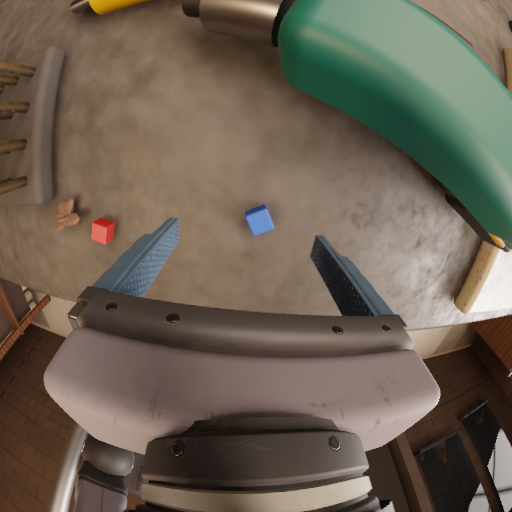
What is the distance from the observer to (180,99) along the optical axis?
25.2cm

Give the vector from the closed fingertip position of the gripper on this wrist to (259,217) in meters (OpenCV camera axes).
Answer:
(0.013, -0.036, 0.100)

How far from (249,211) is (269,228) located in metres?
0.04

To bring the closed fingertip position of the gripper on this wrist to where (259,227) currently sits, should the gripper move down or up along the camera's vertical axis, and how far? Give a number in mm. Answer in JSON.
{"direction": "up", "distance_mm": 23}

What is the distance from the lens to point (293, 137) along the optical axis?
0.29 metres

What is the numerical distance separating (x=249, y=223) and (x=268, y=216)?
1.11 inches

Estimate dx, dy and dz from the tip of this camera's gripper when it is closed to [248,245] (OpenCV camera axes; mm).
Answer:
(-4, 0, 150)

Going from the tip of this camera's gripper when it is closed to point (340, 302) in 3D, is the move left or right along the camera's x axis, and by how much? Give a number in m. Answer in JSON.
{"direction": "right", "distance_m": 0.066}

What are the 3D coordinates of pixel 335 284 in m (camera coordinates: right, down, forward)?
(0.058, 0.021, 0.154)

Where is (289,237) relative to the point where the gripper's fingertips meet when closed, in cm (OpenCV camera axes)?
(6.2, -1.2, 14.7)

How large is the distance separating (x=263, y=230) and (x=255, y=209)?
33 mm

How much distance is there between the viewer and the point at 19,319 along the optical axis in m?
1.06

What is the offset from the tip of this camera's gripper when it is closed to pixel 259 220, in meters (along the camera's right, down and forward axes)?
(0.013, -0.032, 0.102)

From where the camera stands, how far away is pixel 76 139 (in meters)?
0.26

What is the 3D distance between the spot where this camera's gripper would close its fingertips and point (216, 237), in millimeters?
152

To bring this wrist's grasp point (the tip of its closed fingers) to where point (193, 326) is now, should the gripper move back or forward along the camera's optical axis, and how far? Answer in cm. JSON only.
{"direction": "back", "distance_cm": 13.9}

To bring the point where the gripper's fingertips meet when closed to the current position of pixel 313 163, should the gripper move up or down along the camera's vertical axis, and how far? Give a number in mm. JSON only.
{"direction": "up", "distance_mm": 120}

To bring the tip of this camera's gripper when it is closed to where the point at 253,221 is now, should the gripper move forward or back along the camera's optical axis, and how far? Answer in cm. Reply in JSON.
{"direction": "forward", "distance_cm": 10.2}

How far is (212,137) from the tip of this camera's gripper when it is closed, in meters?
0.18

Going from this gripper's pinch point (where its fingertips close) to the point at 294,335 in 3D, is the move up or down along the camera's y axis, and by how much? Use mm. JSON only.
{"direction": "down", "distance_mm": 44}
